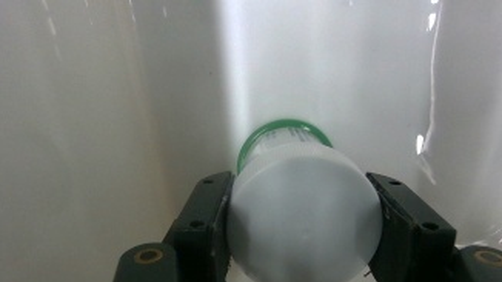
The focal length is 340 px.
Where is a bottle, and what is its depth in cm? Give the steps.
Pixel: (304, 219)
Edges: (231, 195), (381, 225)
Apparent size = sqrt((381 - 231)^2 + (225 - 195)^2) = 153 px
Physical size ≈ 3.9 cm
Depth = focal length * physical size / apparent size = 340 * 3.9 / 153 = 8.7 cm
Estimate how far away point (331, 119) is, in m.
0.135
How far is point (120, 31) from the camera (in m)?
0.124
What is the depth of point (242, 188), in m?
0.083
